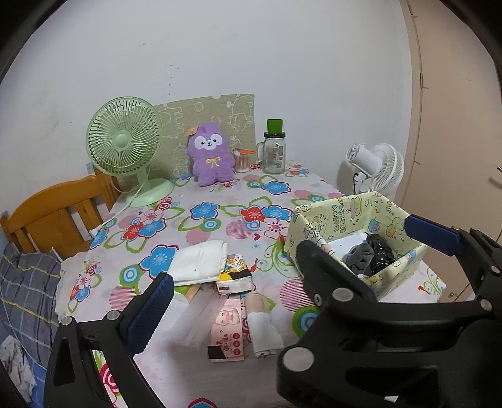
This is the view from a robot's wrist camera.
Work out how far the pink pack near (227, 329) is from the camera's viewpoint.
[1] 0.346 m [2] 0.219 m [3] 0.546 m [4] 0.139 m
2

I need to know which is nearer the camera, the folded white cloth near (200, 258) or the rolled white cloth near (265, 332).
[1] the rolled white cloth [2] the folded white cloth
1

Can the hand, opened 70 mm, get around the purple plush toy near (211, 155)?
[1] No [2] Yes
1

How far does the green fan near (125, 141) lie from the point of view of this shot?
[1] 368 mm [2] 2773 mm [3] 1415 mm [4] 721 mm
1

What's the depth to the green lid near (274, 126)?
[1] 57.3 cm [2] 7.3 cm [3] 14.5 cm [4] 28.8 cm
1

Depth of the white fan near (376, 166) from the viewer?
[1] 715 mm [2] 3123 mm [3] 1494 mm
1

